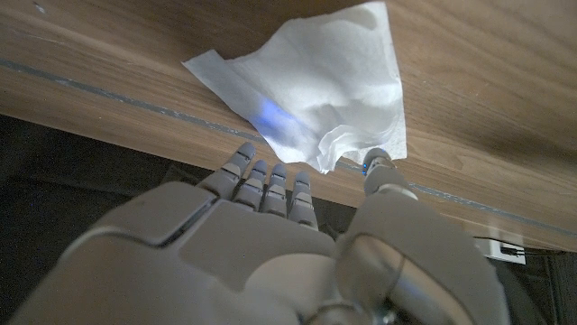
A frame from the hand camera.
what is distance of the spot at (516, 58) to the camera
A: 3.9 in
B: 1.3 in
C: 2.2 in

A

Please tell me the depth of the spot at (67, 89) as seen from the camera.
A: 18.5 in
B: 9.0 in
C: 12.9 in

B

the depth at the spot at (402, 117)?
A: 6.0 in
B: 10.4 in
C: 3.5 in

A

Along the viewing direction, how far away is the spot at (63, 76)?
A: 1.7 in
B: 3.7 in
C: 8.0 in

C

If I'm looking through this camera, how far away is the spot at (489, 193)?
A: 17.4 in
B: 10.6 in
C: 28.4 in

B

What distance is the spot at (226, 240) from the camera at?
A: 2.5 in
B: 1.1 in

A

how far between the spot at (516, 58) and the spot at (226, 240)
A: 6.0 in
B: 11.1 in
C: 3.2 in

A

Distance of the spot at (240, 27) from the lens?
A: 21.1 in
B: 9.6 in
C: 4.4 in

C

